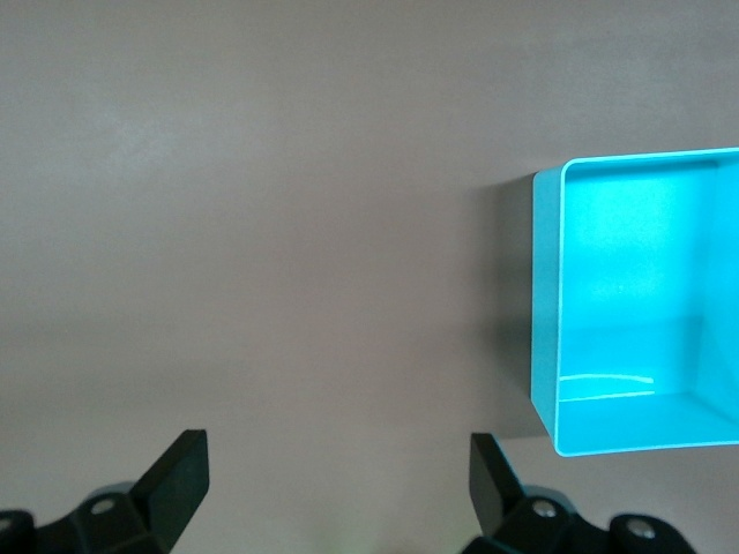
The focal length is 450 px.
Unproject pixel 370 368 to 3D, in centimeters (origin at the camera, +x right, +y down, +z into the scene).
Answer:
(-0.3, 11.5, 57.2)

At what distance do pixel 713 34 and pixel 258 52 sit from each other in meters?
0.507

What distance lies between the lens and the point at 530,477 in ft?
2.012

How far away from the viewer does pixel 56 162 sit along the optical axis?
0.509 meters

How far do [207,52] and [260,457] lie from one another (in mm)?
503

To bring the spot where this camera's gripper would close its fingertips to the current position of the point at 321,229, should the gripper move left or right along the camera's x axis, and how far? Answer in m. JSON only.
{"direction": "left", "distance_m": 0.050}

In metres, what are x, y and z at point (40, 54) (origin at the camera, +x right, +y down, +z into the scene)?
(-0.362, -0.245, 0.484)

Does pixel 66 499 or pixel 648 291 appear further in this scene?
pixel 66 499

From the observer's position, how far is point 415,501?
2.027 feet

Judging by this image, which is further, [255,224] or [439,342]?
[439,342]

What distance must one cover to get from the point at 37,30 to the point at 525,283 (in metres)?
0.620

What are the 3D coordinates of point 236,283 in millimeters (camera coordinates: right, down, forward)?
(-166, 6, 545)

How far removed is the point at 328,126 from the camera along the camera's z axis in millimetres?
507

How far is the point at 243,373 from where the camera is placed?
57.0 cm

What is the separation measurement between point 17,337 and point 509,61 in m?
0.678

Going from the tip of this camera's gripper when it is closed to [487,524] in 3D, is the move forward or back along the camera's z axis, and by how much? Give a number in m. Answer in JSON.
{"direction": "back", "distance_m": 0.040}

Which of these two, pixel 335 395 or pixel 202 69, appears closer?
pixel 202 69

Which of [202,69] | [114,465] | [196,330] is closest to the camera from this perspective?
[202,69]

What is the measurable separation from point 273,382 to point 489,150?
39.0 centimetres

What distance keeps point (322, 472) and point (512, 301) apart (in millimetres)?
340

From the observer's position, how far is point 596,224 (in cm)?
53.8

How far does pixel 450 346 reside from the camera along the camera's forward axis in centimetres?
56.8

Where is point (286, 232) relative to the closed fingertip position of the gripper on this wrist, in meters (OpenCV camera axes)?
(-0.091, -0.115, 0.369)

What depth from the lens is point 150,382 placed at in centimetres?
57.0

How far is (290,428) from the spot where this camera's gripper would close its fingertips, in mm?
458

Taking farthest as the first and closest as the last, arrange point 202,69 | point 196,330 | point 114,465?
point 114,465
point 196,330
point 202,69

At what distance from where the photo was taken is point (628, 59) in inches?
19.64
